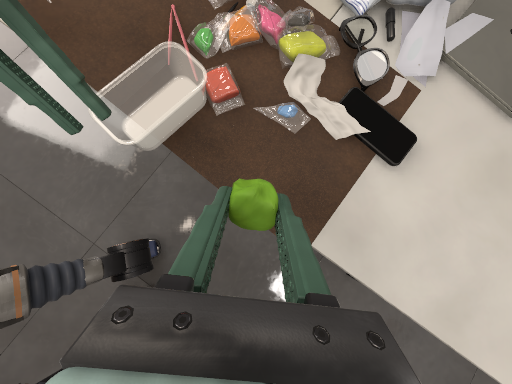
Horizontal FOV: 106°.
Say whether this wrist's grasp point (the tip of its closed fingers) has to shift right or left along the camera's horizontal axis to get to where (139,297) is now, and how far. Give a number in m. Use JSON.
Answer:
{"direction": "left", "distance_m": 0.030}

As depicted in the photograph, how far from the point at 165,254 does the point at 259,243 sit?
19.45 inches

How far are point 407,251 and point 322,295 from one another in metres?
0.349

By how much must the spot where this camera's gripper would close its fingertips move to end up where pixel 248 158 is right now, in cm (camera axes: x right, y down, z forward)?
(-1.0, -6.3, 15.9)

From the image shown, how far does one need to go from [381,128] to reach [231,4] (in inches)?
14.25

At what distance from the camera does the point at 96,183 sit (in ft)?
3.367

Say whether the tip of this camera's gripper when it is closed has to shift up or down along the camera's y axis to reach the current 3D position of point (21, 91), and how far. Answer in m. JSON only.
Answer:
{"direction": "up", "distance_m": 0.099}

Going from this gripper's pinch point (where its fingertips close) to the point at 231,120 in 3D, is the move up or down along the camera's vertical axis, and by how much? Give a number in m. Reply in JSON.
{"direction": "up", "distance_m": 0.130}

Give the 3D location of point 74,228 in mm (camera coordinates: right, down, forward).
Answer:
(-931, 187, 990)

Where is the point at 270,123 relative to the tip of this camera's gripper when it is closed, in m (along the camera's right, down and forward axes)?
(0.028, -0.126, 0.170)

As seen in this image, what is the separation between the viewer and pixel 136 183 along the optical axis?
1041 millimetres

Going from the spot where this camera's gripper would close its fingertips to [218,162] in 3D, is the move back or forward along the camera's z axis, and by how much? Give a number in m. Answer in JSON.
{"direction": "forward", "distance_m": 0.155}

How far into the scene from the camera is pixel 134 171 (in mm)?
1048

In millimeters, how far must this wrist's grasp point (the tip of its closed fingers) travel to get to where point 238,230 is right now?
906

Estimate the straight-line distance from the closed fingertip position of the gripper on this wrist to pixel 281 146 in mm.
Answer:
192

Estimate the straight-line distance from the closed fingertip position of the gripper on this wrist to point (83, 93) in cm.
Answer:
20.3

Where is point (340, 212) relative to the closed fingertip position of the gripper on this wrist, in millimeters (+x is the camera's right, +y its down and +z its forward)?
(146, 29, 160)

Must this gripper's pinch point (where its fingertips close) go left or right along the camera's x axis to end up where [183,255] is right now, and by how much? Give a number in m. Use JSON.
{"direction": "left", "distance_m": 0.029}

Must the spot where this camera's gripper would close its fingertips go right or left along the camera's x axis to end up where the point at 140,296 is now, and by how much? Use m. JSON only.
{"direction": "left", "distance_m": 0.030}

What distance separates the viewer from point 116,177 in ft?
3.404
